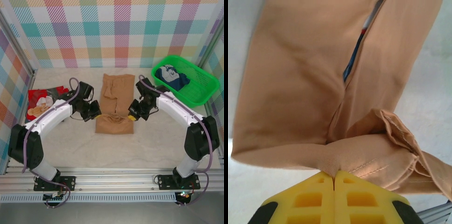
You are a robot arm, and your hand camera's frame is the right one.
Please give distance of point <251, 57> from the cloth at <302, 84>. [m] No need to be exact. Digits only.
0.06
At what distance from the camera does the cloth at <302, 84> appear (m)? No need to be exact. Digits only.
0.20
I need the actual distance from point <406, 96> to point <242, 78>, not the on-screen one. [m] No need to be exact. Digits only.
0.24
